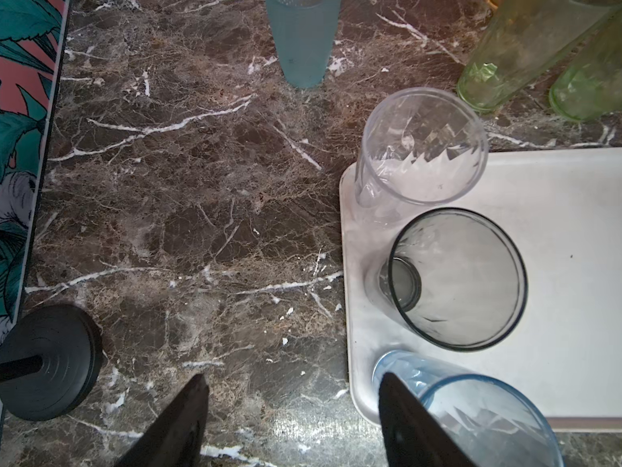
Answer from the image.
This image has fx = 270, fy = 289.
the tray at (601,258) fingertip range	0.39 metres
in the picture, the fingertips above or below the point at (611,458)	above
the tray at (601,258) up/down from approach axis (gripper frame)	down: 0.07 metres
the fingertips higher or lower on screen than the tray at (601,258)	lower
